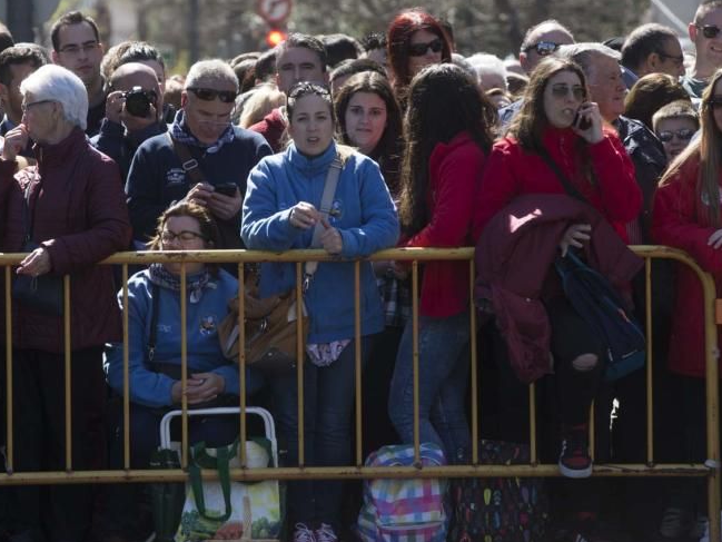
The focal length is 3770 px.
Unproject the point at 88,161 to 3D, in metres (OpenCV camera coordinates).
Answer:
(-1.12, -0.45, 15.49)

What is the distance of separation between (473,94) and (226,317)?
1.42 metres

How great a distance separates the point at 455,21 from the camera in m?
76.0

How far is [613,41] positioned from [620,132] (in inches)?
331

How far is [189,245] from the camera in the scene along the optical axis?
1579 cm

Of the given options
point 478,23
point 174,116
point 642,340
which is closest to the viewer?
point 642,340

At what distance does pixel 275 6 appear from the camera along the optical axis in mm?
57675

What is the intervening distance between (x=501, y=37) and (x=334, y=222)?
5916 centimetres

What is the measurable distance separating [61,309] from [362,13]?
64762 mm

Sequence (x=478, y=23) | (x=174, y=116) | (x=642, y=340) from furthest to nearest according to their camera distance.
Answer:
(x=478, y=23) → (x=174, y=116) → (x=642, y=340)

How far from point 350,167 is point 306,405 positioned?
1008 mm

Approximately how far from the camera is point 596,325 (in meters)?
15.0

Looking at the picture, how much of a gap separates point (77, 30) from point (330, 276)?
4.82 meters

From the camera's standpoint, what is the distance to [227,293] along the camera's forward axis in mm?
15775

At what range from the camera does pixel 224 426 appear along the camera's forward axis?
51.3 ft

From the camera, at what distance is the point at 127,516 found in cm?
1561

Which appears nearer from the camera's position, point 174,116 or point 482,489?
point 482,489

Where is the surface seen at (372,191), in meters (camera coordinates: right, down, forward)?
(0.05, -0.32, 15.46)

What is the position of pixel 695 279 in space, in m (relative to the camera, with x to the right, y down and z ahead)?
(1.39, 0.04, 15.66)

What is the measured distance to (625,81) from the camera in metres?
20.4

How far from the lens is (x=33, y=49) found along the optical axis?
1904 cm

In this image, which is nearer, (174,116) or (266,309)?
(266,309)
